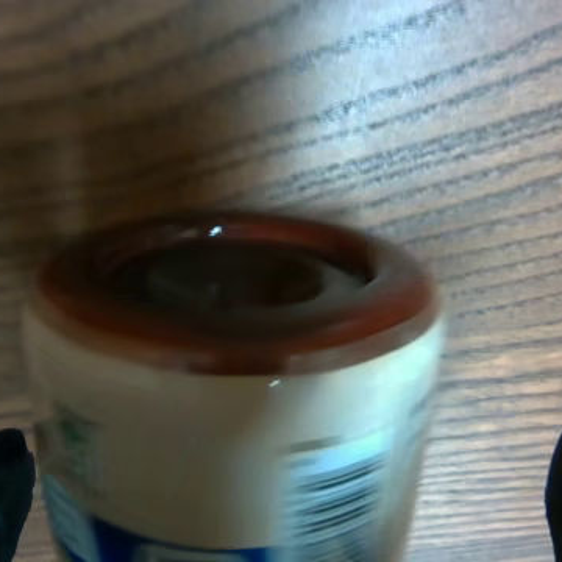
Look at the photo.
the jar @ (188,481) fingertip range: 2.5 centimeters
